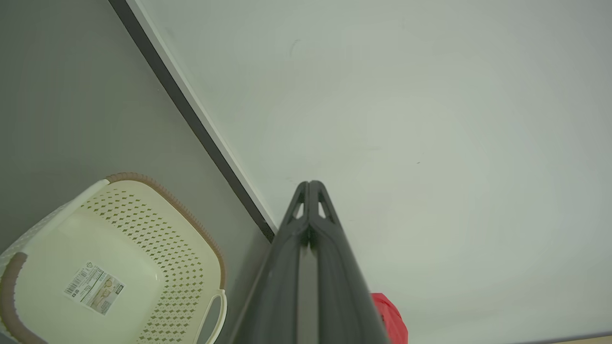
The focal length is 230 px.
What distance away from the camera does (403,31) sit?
0.480 meters

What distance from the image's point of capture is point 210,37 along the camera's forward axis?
0.494 m

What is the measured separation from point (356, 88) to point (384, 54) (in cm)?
9.3

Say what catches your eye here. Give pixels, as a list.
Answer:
- rectangular paper label (94, 287)

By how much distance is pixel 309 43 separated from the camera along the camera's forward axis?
0.500m

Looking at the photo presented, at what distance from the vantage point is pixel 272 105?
596mm

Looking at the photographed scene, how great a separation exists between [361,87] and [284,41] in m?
0.205

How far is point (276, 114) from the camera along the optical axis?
2.008ft

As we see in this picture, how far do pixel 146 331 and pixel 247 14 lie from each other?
615mm

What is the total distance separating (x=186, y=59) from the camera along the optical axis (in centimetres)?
52.4

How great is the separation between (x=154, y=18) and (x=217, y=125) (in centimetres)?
26.5

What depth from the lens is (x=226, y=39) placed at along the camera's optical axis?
1.629 ft

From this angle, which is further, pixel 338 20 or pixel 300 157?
pixel 300 157

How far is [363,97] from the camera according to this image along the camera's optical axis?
573mm

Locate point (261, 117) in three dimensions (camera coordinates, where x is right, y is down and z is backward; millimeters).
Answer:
(-120, -174, -617)

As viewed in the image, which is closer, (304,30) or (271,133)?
(304,30)

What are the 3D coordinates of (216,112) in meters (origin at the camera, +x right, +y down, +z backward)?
(-0.238, -0.187, -0.611)
